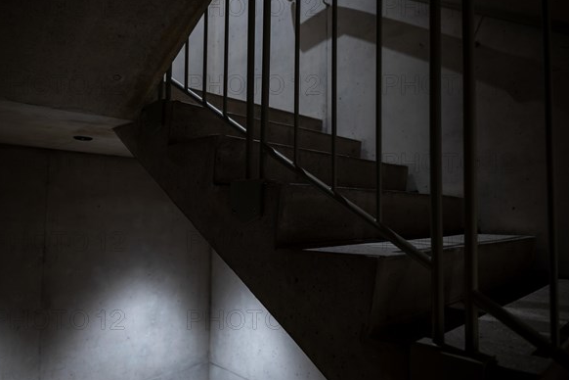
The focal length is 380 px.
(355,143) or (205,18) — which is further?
(355,143)

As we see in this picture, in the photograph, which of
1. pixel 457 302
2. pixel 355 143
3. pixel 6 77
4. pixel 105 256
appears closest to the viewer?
pixel 457 302

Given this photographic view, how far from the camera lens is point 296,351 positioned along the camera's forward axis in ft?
9.84

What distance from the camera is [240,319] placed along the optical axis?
3.47 m

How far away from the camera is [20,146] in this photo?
2666mm

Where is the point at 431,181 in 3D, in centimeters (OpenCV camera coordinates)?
(30, -2, 79)

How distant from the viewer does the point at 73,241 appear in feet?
9.43

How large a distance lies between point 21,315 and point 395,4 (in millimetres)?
3241

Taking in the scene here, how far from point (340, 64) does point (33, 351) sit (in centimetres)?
296

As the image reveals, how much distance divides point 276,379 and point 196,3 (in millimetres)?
2849

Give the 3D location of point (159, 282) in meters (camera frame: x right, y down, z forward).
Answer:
(-1.07, 0.79, 3.30)

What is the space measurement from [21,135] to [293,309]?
7.00 ft

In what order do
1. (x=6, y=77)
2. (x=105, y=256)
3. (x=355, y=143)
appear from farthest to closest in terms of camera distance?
(x=105, y=256)
(x=355, y=143)
(x=6, y=77)

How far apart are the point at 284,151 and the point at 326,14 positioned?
5.75 feet

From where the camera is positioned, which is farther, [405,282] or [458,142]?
[458,142]

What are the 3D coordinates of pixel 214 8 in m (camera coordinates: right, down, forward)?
(-0.80, -2.07, 4.39)

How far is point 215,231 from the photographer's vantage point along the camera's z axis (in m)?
1.28

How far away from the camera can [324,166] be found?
1.69m

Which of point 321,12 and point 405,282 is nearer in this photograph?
point 405,282

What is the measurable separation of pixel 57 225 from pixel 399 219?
2454 millimetres

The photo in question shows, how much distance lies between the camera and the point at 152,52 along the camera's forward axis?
1.44m

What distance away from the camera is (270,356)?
319 cm

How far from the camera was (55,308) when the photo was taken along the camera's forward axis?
9.08 ft
